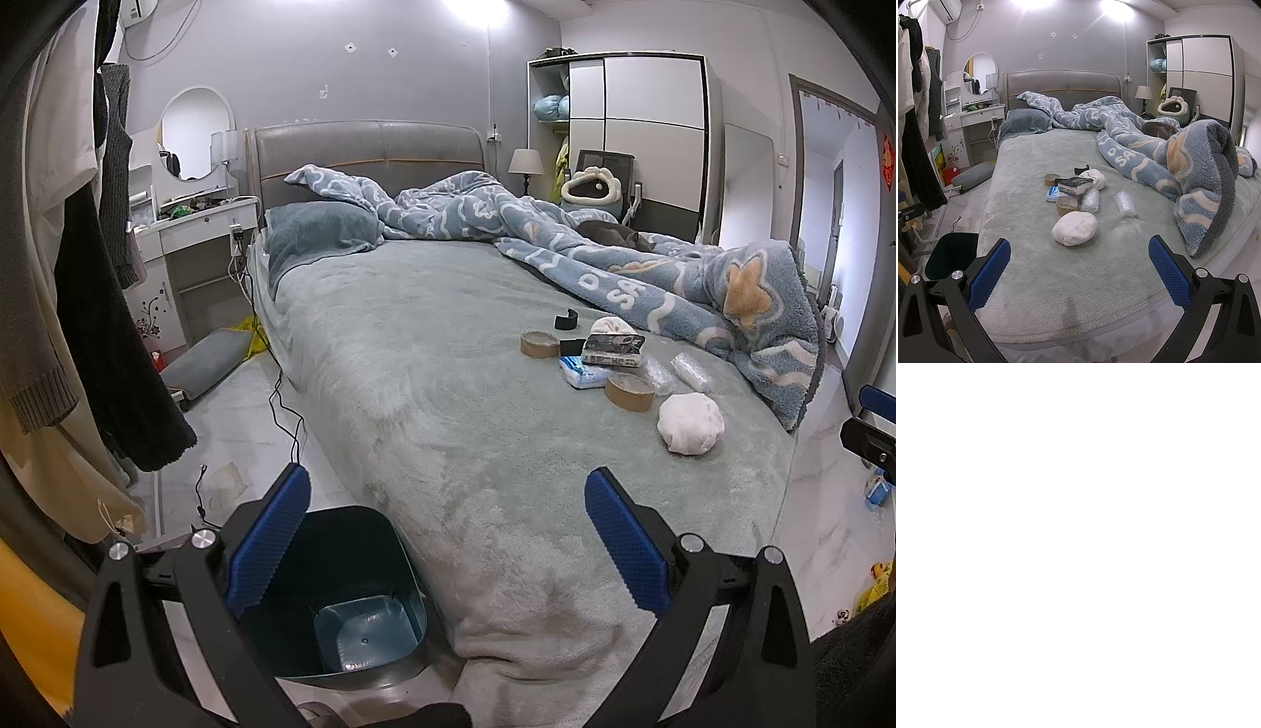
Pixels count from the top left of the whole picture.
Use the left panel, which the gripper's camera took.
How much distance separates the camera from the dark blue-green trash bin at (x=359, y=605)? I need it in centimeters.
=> approximately 51.6 cm
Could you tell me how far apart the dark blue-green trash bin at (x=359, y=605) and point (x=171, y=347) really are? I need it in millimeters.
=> approximately 1454 mm
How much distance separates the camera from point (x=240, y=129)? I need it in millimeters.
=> approximately 1221 mm
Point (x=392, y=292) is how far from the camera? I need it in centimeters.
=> approximately 65.8 cm
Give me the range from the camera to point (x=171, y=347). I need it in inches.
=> approximately 49.1 in
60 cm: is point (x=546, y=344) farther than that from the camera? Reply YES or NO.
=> NO
